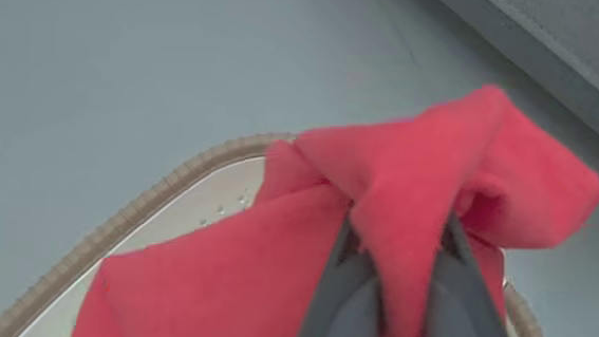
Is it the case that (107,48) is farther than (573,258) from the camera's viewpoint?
Yes

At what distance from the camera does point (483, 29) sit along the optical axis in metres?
0.419

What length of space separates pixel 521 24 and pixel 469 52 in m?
0.138

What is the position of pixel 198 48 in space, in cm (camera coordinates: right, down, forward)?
(-9.2, -11.4, 51.2)

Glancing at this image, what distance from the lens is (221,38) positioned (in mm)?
516

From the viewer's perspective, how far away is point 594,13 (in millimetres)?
297

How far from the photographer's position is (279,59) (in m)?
0.503

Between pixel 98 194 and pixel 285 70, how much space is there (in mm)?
190

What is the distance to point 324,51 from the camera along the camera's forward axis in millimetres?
506

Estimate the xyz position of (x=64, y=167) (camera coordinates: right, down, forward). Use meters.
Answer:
(-0.187, -0.002, 0.468)

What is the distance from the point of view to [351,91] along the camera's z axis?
1.589 feet

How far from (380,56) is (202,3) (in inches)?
7.27

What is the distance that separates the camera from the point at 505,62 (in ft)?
1.586

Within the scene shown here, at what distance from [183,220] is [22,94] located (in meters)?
0.280

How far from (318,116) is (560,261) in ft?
0.809

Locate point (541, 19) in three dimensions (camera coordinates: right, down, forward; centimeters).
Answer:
(17.2, -10.7, 34.0)

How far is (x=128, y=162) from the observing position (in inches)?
18.42

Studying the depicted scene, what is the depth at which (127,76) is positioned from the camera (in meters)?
0.502

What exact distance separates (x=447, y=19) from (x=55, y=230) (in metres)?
0.399
